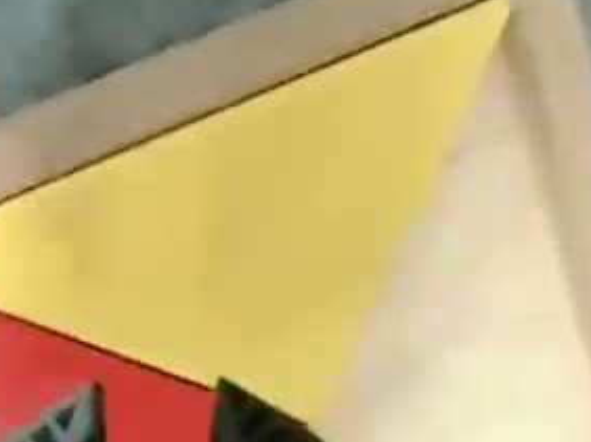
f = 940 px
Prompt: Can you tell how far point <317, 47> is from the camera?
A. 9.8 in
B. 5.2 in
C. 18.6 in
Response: B

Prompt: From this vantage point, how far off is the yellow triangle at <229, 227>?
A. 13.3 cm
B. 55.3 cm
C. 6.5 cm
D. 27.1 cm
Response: A

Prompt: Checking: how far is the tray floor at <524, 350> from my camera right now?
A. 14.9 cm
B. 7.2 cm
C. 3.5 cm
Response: A

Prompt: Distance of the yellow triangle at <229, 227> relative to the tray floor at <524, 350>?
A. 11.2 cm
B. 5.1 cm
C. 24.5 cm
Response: B

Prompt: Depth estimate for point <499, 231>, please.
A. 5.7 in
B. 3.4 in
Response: A

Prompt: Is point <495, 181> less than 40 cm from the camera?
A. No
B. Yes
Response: B

